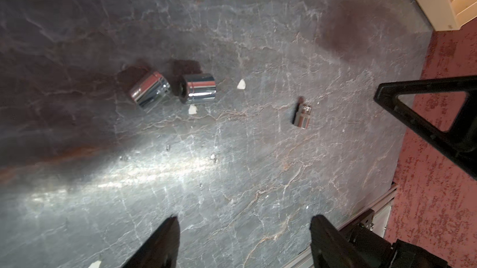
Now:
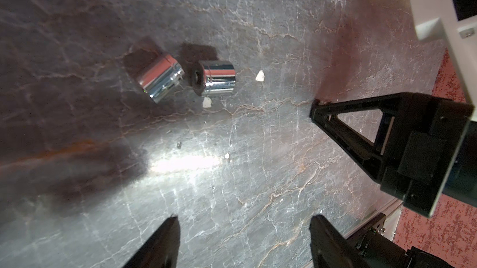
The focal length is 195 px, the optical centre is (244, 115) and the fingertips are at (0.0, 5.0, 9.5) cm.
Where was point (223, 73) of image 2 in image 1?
[204, 84]
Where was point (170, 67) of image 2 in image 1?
[158, 81]
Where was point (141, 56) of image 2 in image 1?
[133, 73]
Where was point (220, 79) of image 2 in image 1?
[201, 89]
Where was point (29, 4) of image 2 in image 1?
[38, 35]
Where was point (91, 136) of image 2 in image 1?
[90, 142]
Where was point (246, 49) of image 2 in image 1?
[227, 61]
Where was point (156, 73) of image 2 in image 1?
[145, 86]
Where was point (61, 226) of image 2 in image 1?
[65, 220]
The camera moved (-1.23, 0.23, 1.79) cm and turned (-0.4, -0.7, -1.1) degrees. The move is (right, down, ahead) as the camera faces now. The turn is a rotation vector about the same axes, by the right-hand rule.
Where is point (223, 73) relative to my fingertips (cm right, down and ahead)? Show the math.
Match in image 1: (204, 84)
Lens distortion: small
Corrected for the turn = (204, 84) rotated by (0.4, 0.7, 1.1) degrees = (207, 82)
Parallax in x = 207 − 223 = -16 px
Pixels from centre = 207 − 244 = -37 px
Depth = (focal length × move right − pixels from centre × move ahead) / parallax = (195 × (-1.23) − (-37) × 1.79) / (-16) = (-239.85 − (-66.23)) / (-16) = -173.62 / (-16) = 10.9 cm
Right of the camera = (x − centre x) × depth / focal length = (223 − 244) × 10.9 / 195 = -1.2 cm
Down from the camera = (y − centre y) × depth / focal length = (73 − 115) × 10.9 / 195 = -2.3 cm
Offset = (right, down, depth) − fingertips = (-1.2, -2.3, 10.9) − (0.0, 5.0, 9.5) = (-1.2, -7.3, 1.4) cm
Would closing now pinch that exact spot? no
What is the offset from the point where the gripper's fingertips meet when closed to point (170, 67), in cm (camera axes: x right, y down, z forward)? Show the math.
Match in image 1: (158, 81)
Lens distortion: small
Corrected for the turn = (158, 81) rotated by (0.4, 0.7, 1.1) degrees = (161, 78)
Parallax in y = 78 − 67 = 11 px
Pixels from centre = 78 − 115 = -37 px
Depth = (focal length × move down − pixels from centre × move ahead) / parallax = (195 × 0.23 − (-37) × 1.79) / 11 = (44.85 − (-66.23)) / 11 = 111.08 / 11 = 10.1 cm
Right of the camera ≈ -3.8 cm
Down from the camera ≈ -2.3 cm
Offset = (right, down, depth) − fingertips = (-3.8, -2.3, 10.1) − (0.0, 5.0, 9.5) = (-3.8, -7.3, 0.6) cm
Would closing now pinch that exact spot? no
